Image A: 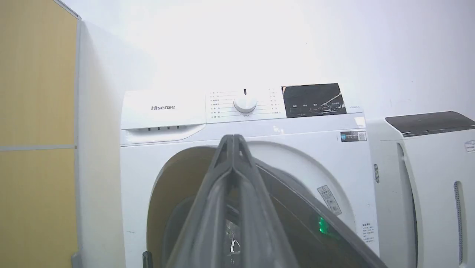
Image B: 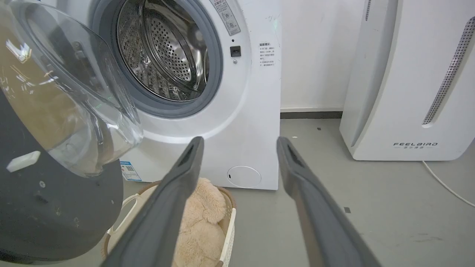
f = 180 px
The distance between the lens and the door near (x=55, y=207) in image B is 17.0 cm.
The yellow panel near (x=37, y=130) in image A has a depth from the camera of 70.0 cm.
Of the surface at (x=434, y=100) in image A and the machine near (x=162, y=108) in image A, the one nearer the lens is the machine near (x=162, y=108) in image A.
